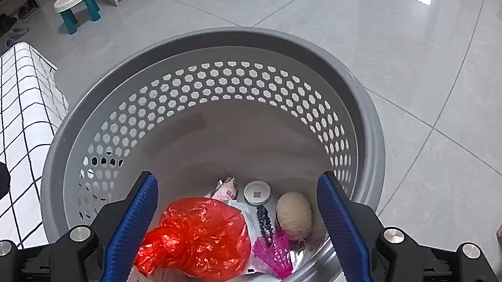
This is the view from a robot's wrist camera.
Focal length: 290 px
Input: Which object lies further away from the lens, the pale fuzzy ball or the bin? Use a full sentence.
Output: As for the pale fuzzy ball and the bin, the farther away is the pale fuzzy ball.
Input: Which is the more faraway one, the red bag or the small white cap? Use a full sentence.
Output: In this photo, of the red bag and the small white cap, the more distant one is the small white cap.
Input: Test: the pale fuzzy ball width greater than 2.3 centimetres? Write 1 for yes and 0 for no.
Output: 1
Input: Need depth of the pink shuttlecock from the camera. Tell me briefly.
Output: The pink shuttlecock is at a depth of 33.3 centimetres.
